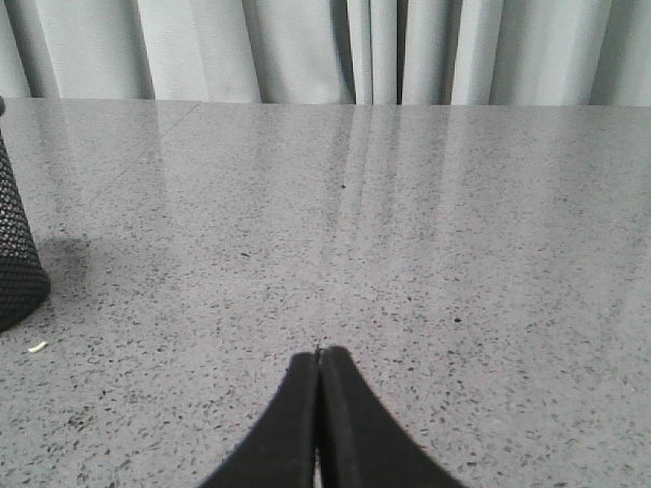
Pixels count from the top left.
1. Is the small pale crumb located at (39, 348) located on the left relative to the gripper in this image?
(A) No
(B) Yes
B
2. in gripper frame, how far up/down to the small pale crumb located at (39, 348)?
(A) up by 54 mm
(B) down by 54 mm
B
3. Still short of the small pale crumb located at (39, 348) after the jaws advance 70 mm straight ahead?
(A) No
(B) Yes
B
